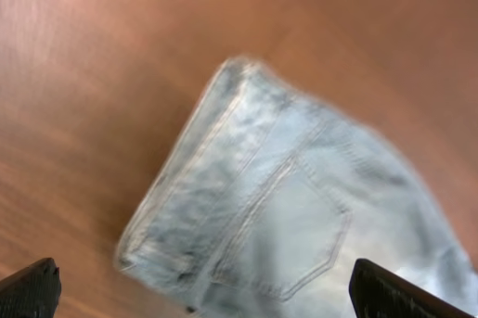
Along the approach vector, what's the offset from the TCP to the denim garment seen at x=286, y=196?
Looks like 16.8 cm.
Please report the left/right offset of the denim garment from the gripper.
Should be 7.2 cm right.
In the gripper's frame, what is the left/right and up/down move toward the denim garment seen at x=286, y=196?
Move the gripper 7.2 cm right and 7.4 cm down.
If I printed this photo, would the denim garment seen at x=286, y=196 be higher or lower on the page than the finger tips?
In the photo, the denim garment seen at x=286, y=196 appears higher than the finger tips.
